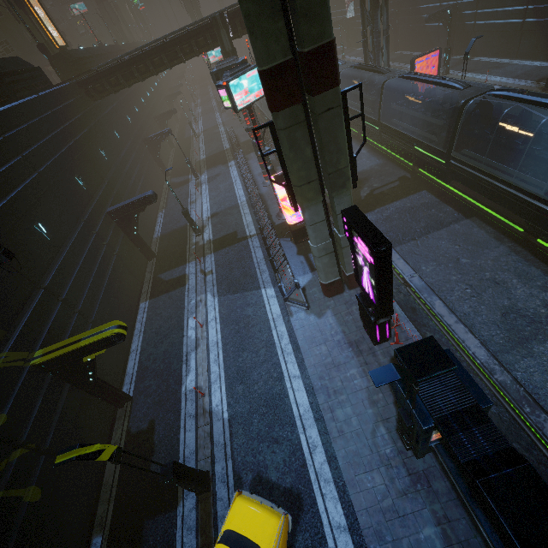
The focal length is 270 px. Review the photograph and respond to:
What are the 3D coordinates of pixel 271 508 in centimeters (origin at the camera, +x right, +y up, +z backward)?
(-6, -704, -823)

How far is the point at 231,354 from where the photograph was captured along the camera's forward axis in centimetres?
1384

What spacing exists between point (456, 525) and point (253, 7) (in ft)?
48.0

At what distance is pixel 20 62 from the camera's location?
18.0 metres

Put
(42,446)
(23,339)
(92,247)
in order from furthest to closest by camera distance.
(92,247) → (23,339) → (42,446)

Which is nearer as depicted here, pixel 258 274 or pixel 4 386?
pixel 4 386

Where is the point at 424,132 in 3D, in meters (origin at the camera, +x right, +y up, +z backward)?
(9.77, 9.21, -17.81)

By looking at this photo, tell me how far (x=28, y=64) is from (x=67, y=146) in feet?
21.5

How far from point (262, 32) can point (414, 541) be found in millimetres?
14318

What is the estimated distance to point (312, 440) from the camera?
1015cm

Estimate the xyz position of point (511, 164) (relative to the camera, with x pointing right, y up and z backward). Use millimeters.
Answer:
(12784, 5874, -14742)

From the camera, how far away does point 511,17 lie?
86.1 ft

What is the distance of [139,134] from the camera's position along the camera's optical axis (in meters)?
32.7

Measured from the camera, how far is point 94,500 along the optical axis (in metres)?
11.0

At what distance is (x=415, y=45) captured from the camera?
130 feet

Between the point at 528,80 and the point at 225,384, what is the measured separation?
34.4 m

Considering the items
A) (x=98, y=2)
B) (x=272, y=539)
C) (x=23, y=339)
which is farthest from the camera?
(x=98, y=2)

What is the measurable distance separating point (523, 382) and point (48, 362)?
59.3ft

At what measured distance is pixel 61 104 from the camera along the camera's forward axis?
19188 millimetres

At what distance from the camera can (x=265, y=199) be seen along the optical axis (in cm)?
2378

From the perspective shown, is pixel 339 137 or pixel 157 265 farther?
pixel 157 265

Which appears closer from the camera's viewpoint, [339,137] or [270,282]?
[339,137]

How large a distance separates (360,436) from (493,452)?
470 cm
